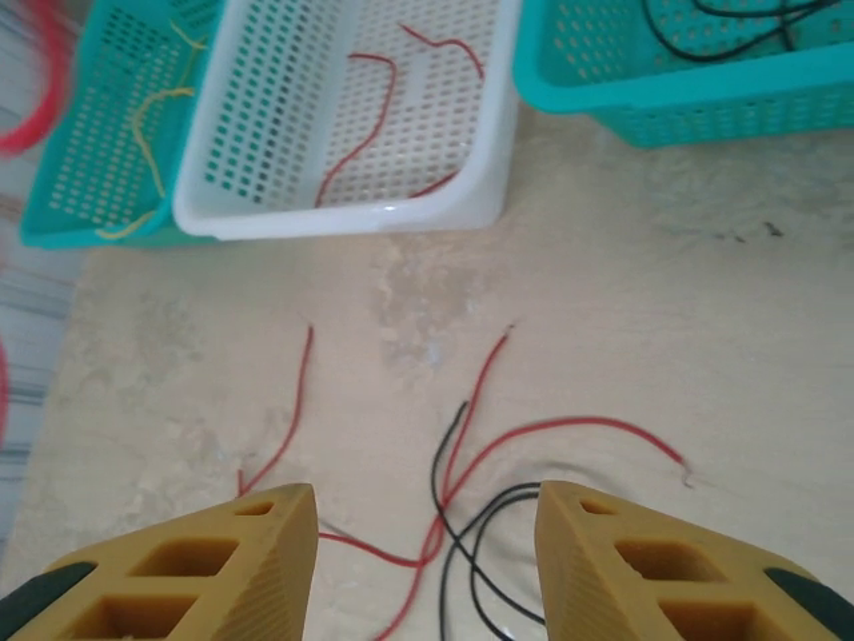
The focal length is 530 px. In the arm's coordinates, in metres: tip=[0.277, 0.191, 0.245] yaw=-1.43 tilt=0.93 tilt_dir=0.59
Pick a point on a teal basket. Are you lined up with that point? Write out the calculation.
Teal basket: at (591, 59)
Going straight down, the gripper lands at: (646, 504)
Error right in the picture ≈ 0.013 m (as if seen from straight overhead; perspective puts the point's pixel left of the landing spot)
Error up in the picture ≈ 0.247 m
Picture right, in the arm's axes = (cos(yaw), sin(yaw)) = (cos(-1.43), sin(-1.43)) = (0.140, -0.990)
Picture up, in the arm's axes = (-sin(yaw), cos(yaw)) = (0.990, 0.140)
Move = error right × picture right + error up × picture up = 0.013 × (0.140, -0.990) + 0.247 × (0.990, 0.140) = (0.246, 0.022) m
Target = tip + move = (0.277, 0.191) + (0.246, 0.022) = (0.523, 0.213) m
Distance to move = √(0.246² + 0.022²) = 0.247 m
Lined up (within 0.02 m)? 0.247 ≥ 0.02, so no
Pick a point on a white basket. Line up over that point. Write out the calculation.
White basket: at (286, 107)
Going straight down, the gripper lands at: (646, 504)
Error right in the picture ≈ -0.243 m
Error up in the picture ≈ 0.327 m
Picture right, in the arm's axes = (cos(yaw), sin(yaw)) = (cos(-1.43), sin(-1.43)) = (0.140, -0.990)
Picture up, in the arm's axes = (-sin(yaw), cos(yaw)) = (0.990, 0.140)
Move = error right × picture right + error up × picture up = -0.243 × (0.140, -0.990) + 0.327 × (0.990, 0.140) = (0.290, 0.286) m
Target = tip + move = (0.277, 0.191) + (0.290, 0.286) = (0.567, 0.477) m
Distance to move = √(0.290² + 0.286²) = 0.407 m
Lined up already (within 0.02 m)? 0.407 ≥ 0.02, so no
